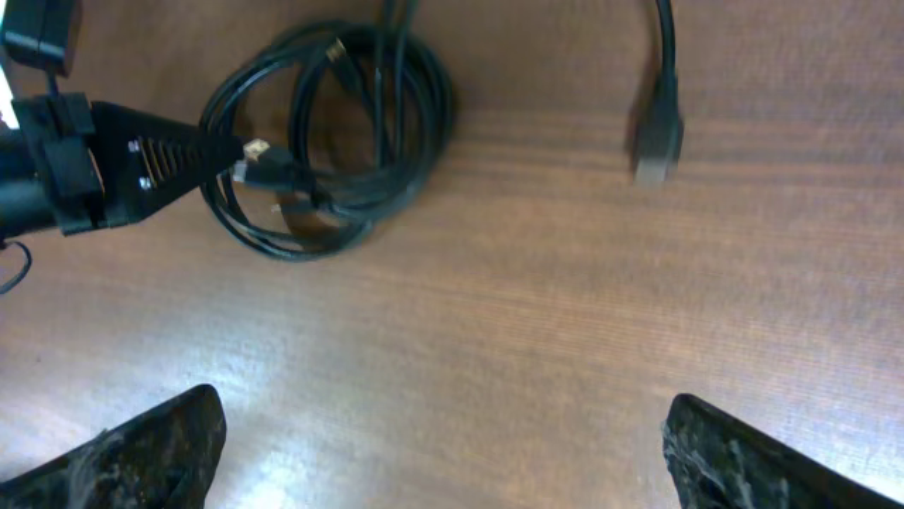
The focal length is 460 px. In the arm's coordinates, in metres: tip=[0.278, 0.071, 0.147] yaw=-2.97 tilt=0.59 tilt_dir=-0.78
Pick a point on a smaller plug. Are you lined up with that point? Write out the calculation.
Smaller plug: at (657, 142)
Spot straight below the gripper: (559, 331)
Gap right in the picture ≈ 0.049 m
Gap up in the picture ≈ 0.095 m
Picture right, in the arm's axes = (cos(yaw), sin(yaw)) = (cos(-2.97), sin(-2.97)) = (-0.985, -0.171)
Picture up, in the arm's axes = (-sin(yaw), cos(yaw)) = (0.171, -0.985)
Move = gap right × picture right + gap up × picture up = 0.049 × (-0.985, -0.171) + 0.095 × (0.171, -0.985) = (-0.032, -0.102) m
Goal = tip + move = (0.278, 0.071) + (-0.032, -0.102) = (0.246, -0.031) m
Length of the move = √((-0.032)² + (-0.102)²) = 0.107 m
Lined up (within 0.02 m)? 0.107 ≥ 0.02, so no
